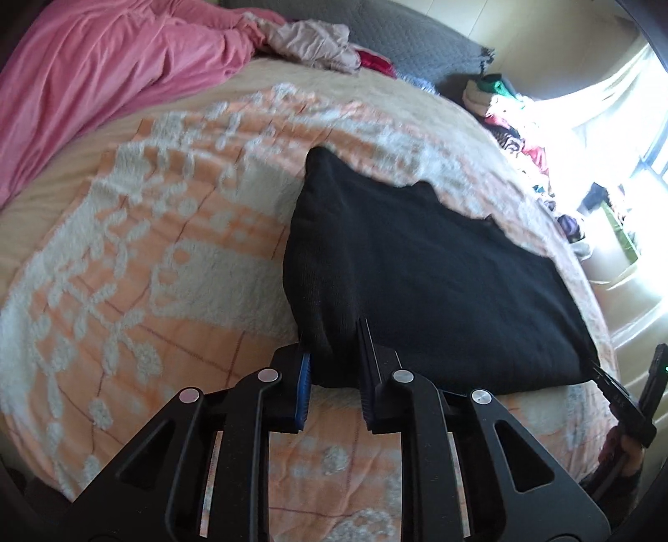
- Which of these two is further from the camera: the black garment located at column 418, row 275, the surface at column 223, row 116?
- the surface at column 223, row 116
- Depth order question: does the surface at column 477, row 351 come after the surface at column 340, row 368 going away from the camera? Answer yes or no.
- yes
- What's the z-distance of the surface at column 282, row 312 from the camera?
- 16.8 cm
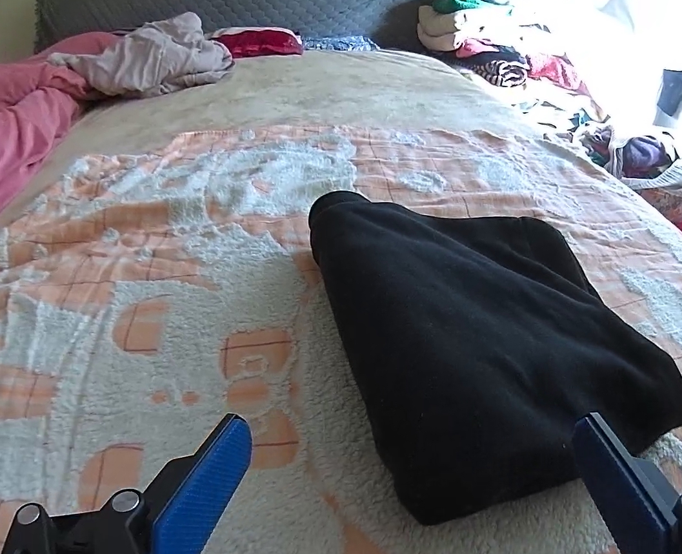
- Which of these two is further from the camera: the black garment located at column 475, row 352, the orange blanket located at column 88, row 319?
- the orange blanket
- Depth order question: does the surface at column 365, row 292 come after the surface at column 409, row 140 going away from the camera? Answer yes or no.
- no
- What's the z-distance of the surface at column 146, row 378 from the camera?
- 23.6 cm
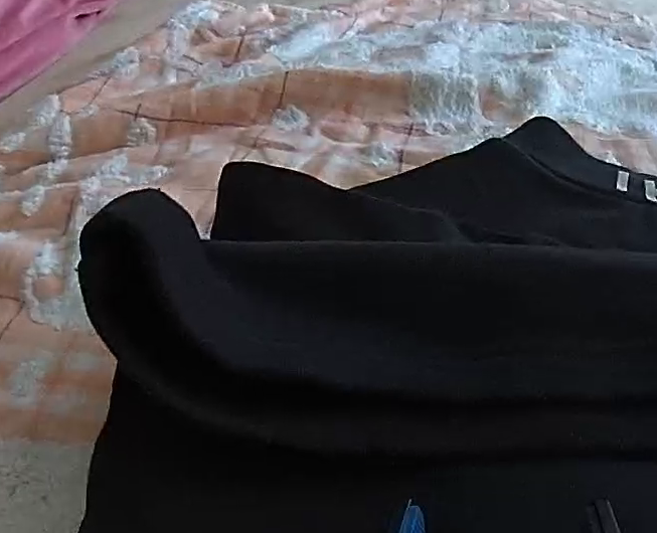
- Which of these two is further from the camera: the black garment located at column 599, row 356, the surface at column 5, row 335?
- the surface at column 5, row 335
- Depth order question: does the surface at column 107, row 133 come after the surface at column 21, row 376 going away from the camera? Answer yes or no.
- yes
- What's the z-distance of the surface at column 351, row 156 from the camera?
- 30.4 cm
